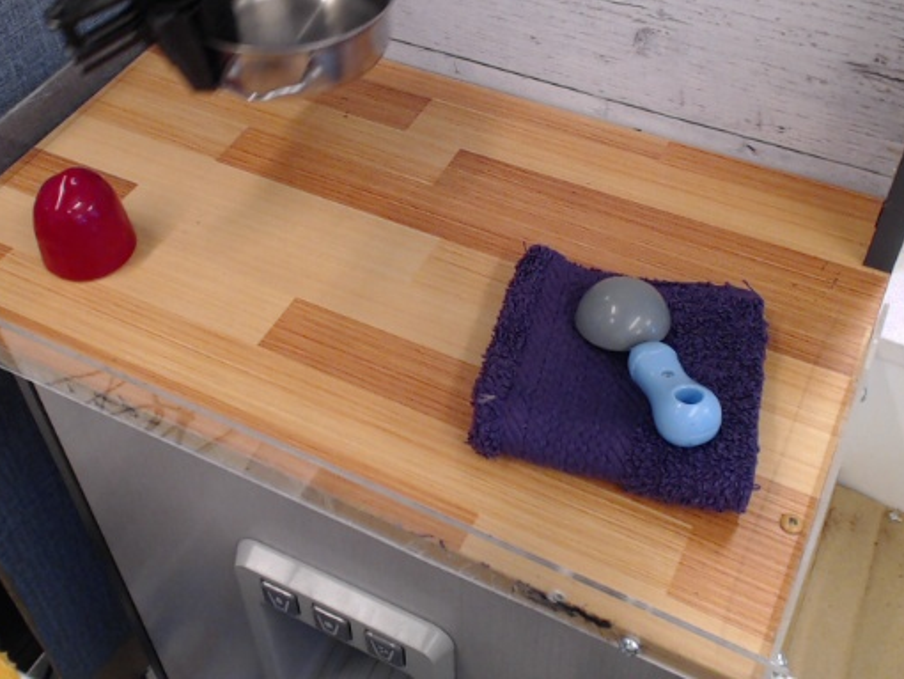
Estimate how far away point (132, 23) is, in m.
0.431
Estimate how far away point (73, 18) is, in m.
0.411
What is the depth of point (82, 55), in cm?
42.6
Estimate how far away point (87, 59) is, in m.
0.429
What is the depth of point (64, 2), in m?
0.416
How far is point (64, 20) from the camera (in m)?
0.410
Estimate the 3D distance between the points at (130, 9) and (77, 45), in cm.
2.7
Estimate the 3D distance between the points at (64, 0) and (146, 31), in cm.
3.4
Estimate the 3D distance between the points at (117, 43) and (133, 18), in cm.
1.2
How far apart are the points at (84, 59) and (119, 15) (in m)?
0.024
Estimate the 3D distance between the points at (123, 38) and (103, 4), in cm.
2.2
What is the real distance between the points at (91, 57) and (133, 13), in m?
0.025
